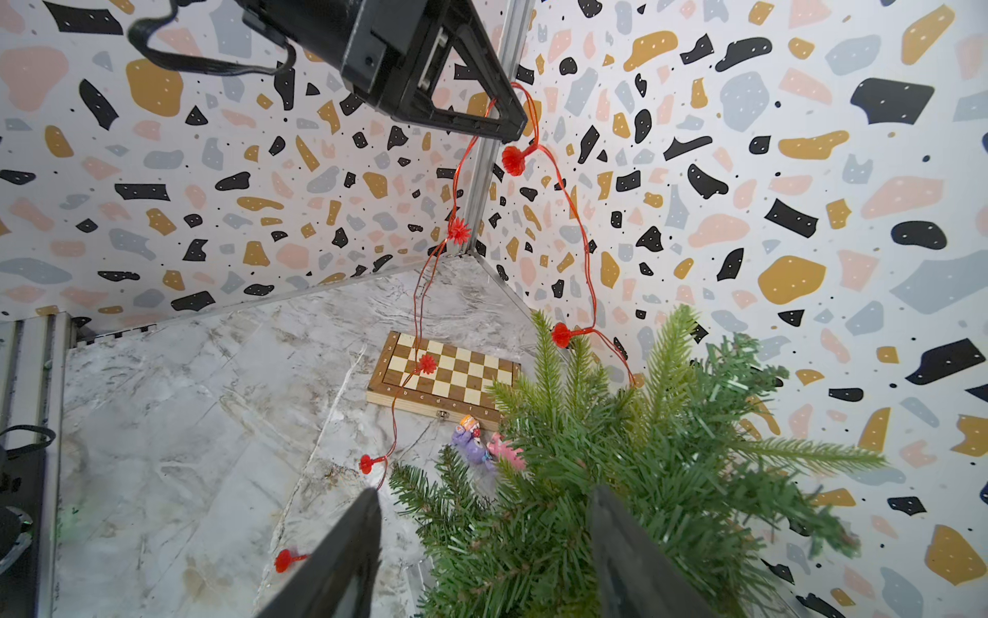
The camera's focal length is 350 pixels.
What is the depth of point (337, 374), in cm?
55.4
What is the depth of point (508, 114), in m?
0.209
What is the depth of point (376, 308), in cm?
67.5
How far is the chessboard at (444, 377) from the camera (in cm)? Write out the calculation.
Physical size: about 12.1 cm
Opposite edges: (435, 416), (452, 345)
Apparent size = sqrt((452 - 435)^2 + (416 - 345)^2) = 73 px
Depth = focal length * physical size / apparent size = 350 * 12.1 / 73 = 58.0 cm
